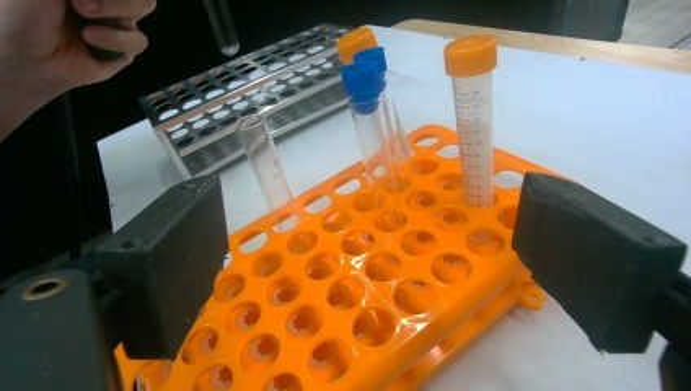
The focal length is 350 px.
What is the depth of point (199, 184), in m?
0.093
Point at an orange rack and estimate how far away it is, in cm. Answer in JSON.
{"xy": [351, 310], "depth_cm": 15.8}
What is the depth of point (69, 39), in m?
0.278
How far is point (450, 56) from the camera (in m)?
0.146
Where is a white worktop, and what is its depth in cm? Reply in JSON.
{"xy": [587, 123], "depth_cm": 29.7}
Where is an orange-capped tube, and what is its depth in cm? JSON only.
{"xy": [473, 123], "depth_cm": 15.9}
